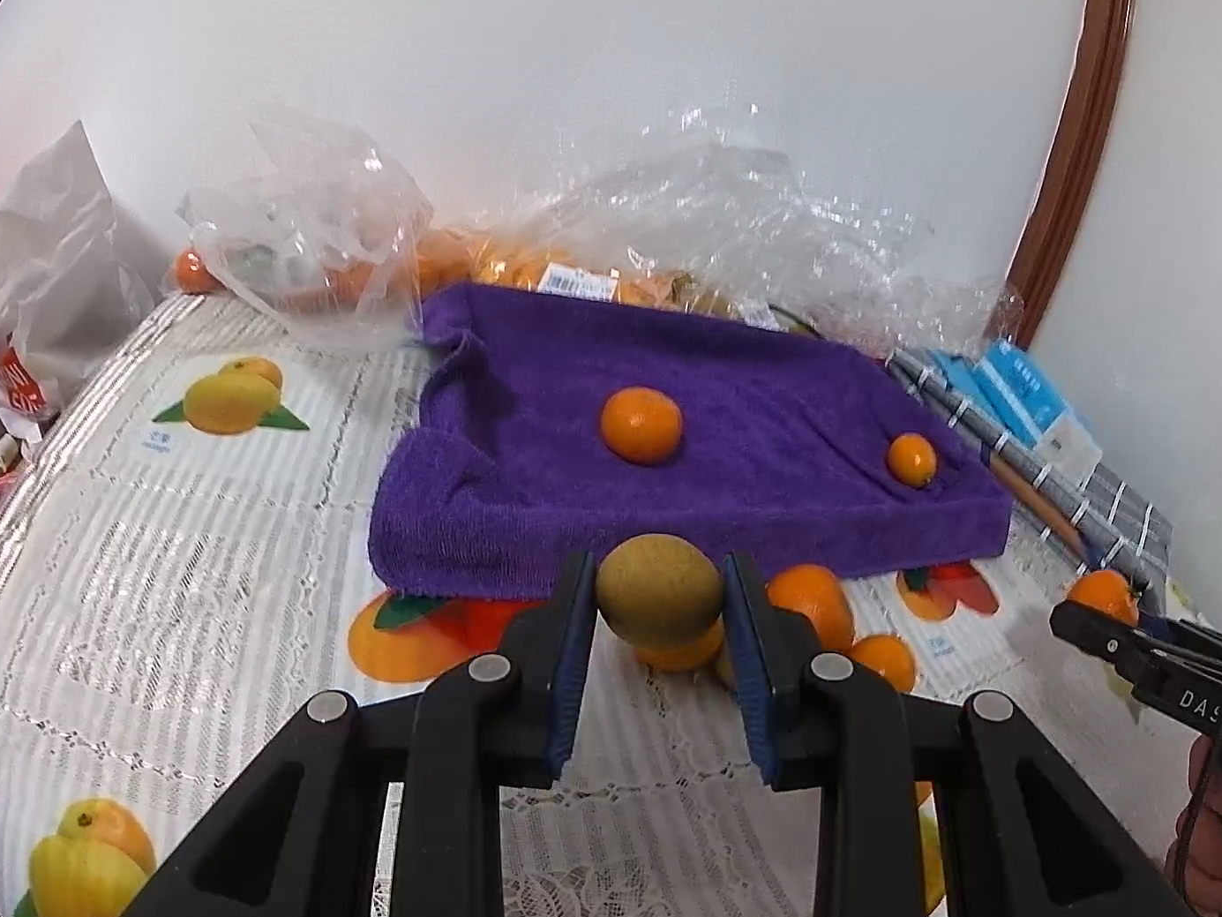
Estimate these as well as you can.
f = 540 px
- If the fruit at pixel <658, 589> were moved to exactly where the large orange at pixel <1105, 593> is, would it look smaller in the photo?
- Yes.
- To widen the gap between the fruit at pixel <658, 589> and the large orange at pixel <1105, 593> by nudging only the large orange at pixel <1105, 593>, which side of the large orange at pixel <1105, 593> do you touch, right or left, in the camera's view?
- Left.
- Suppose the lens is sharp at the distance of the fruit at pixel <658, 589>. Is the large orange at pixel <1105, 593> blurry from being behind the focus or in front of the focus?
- Behind the focus.
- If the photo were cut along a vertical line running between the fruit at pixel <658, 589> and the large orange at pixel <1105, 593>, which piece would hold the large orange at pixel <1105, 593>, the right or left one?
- Right.
